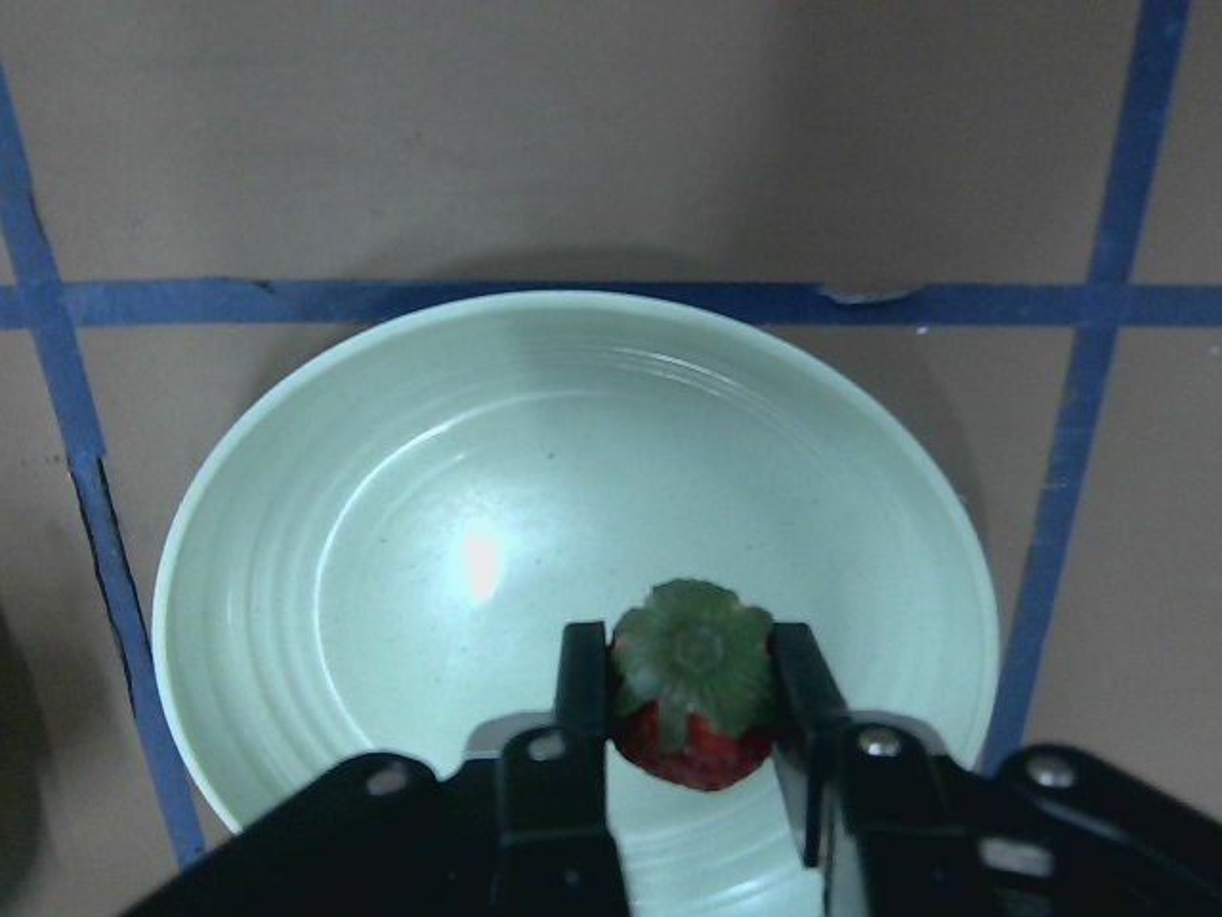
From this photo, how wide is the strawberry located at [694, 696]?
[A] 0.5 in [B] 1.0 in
[B] 1.0 in
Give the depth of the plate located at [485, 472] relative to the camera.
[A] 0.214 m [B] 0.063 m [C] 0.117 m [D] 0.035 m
[A] 0.214 m
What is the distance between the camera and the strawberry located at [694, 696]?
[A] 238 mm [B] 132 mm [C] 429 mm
[B] 132 mm
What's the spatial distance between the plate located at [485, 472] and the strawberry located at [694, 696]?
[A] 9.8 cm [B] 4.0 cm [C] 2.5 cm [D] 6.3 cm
[A] 9.8 cm
